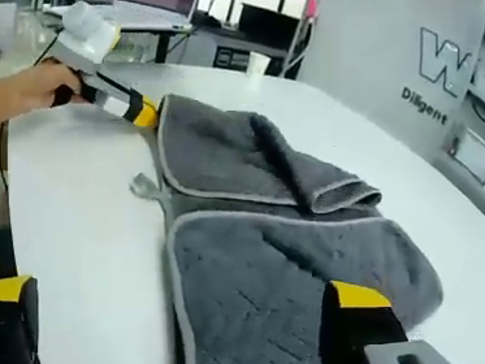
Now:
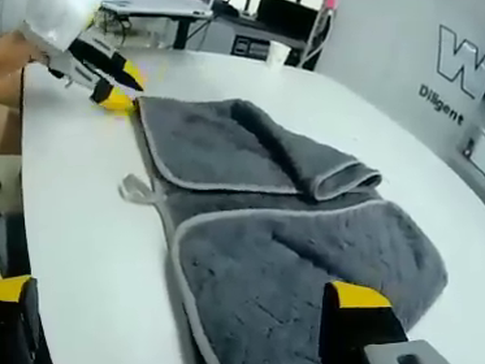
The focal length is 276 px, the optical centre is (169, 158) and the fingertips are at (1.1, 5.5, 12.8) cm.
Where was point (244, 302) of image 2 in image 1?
[227, 288]
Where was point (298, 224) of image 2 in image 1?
[290, 230]
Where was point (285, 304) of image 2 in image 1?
[265, 296]
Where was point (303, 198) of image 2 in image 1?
[300, 209]
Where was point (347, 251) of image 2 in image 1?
[337, 260]
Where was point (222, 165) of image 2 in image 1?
[225, 173]
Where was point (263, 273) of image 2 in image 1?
[248, 267]
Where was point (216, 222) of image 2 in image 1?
[211, 219]
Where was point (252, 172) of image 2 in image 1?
[254, 182]
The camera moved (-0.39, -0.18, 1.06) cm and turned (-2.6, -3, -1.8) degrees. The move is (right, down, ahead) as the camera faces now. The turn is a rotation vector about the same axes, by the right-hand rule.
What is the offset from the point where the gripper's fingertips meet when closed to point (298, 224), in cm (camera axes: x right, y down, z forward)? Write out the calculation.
Match in image 1: (290, 230)
Lens distortion: too large to triangulate
Estimated depth ≈ 23.8 cm
Right of the camera ≈ 12.3 cm
Down from the camera ≈ 6.3 cm
Offset = (right, down, depth) - fingertips = (12.3, 6.3, 23.8) - (1.1, 5.5, 12.8) = (11.2, 0.8, 11.0) cm
Between the fingers? no
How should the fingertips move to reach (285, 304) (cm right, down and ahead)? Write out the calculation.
Match in image 1: (265, 296)
Lens distortion: too large to triangulate
Estimated depth ≈ 16.6 cm
Right of the camera ≈ 8.3 cm
Down from the camera ≈ 10.6 cm
Offset = (right, down, depth) - fingertips = (8.3, 10.6, 16.6) - (1.1, 5.5, 12.8) = (7.2, 5.1, 3.8) cm
Between the fingers? no
